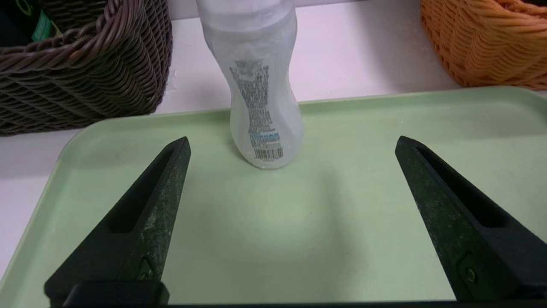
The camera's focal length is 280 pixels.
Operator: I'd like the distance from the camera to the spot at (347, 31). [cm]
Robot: About 29.4 cm
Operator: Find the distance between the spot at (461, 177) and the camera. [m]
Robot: About 0.091 m
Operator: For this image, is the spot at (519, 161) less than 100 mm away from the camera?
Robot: No
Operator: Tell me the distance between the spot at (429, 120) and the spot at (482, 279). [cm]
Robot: About 17.4 cm
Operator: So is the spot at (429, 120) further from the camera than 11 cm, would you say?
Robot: Yes
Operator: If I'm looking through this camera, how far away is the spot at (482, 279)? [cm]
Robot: About 7.1 cm
